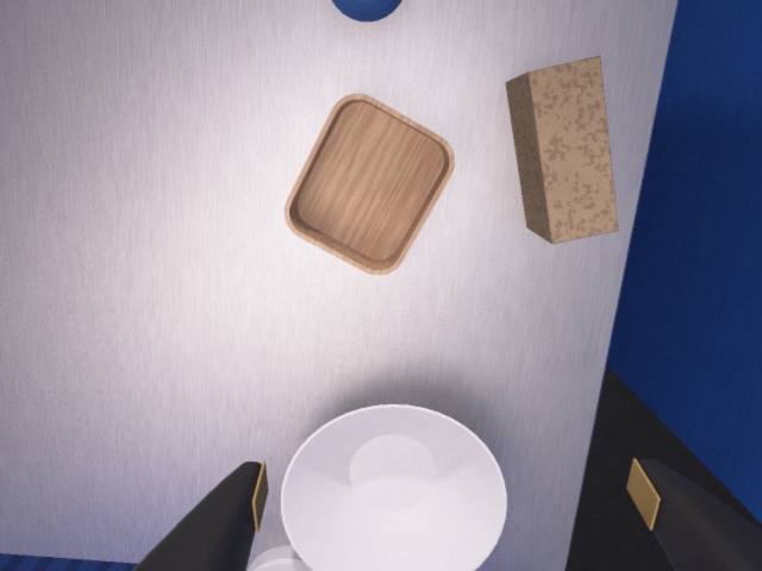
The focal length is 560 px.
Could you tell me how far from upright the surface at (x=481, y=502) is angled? 47°
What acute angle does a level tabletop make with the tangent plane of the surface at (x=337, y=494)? 43°
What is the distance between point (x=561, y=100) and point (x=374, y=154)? 14 centimetres
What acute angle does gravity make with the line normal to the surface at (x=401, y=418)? 43°
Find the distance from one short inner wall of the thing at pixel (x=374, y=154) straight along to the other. 10 centimetres
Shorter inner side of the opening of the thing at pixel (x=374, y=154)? 9 centimetres
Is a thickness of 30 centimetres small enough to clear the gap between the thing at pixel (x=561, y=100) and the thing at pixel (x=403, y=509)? No
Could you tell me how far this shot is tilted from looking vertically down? 15°
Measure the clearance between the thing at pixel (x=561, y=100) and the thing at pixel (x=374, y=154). 5 centimetres
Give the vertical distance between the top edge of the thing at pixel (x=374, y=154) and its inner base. 4 centimetres
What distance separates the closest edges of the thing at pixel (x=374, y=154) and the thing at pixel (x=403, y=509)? 10 centimetres
